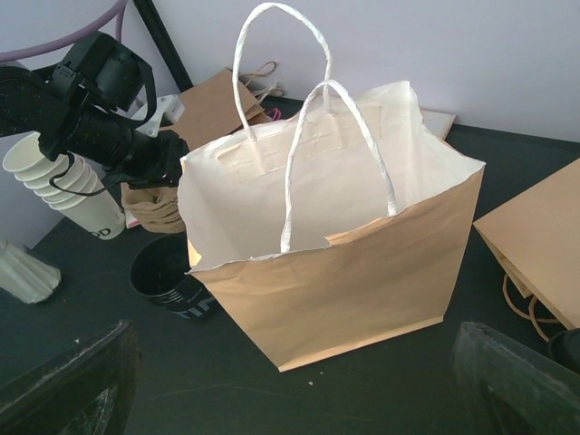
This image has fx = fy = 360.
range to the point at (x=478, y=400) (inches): 3
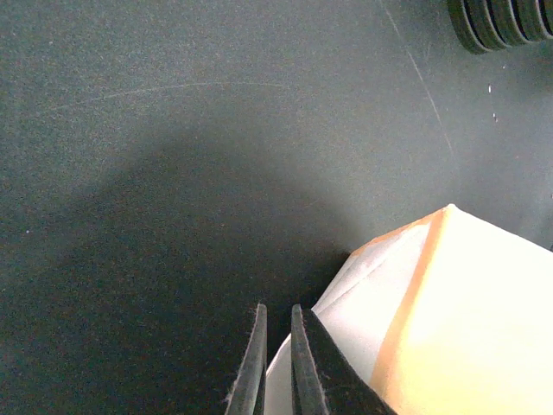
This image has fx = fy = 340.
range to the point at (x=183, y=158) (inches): 4
